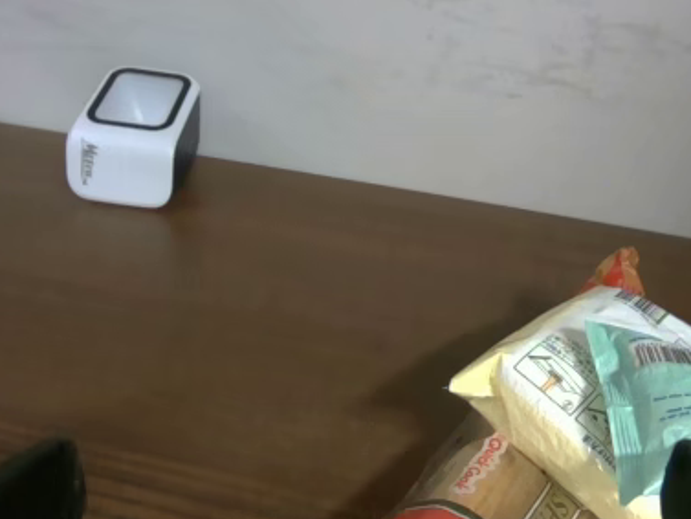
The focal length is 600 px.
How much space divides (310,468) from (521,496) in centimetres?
11.3

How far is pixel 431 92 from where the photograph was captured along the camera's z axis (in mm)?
577

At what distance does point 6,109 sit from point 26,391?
44.2 centimetres

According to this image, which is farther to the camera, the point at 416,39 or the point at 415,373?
the point at 416,39

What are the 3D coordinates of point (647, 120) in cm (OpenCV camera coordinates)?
(29.3, -13.5, 55.8)

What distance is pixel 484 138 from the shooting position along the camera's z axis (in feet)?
1.943

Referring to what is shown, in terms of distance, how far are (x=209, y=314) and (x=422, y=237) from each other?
0.714ft

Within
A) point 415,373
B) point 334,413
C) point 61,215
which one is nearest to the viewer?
point 334,413

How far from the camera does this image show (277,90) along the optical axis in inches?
23.61

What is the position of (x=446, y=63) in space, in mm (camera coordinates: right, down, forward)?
(97, -187, 560)

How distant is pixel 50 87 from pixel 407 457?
54.7cm

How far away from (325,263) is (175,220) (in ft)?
0.454

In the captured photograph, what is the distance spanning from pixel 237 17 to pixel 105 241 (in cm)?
25.3

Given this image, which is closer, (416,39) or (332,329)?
(332,329)

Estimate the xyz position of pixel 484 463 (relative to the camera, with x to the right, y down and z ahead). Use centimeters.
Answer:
(5.9, 8.6, 24.9)

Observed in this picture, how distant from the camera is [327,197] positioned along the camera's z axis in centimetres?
59.2

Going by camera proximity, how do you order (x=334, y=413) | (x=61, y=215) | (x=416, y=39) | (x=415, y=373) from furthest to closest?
(x=416, y=39) → (x=61, y=215) → (x=415, y=373) → (x=334, y=413)

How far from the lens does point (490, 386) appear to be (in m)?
0.263

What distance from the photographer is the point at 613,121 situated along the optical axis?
56.4 cm

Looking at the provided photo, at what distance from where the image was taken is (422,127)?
23.49 inches

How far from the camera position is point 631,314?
272 mm

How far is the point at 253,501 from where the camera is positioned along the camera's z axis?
11.29 inches

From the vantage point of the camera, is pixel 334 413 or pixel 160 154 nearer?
pixel 334 413
